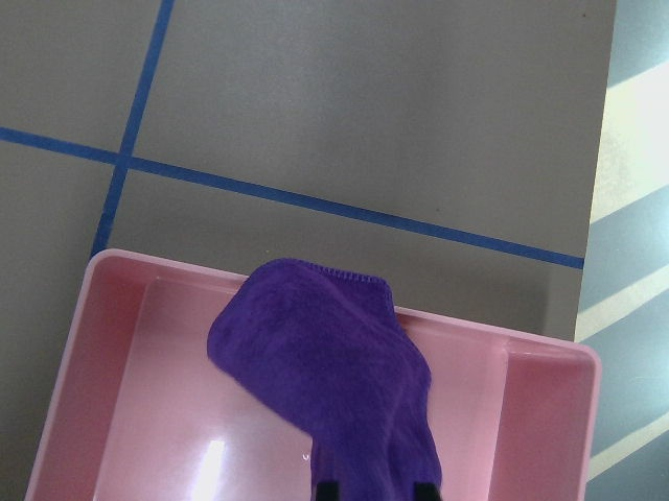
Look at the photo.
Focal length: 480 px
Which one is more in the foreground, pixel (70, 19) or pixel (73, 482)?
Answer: pixel (73, 482)
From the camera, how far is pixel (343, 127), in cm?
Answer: roughly 41.5 cm
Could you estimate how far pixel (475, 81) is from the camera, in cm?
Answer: roughly 43.7 cm
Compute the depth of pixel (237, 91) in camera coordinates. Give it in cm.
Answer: roughly 40.6 cm
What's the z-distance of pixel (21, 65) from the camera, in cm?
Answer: roughly 38.4 cm
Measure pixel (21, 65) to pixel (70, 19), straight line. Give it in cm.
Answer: roughly 5.4 cm
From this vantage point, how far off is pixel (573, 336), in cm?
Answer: roughly 42.2 cm
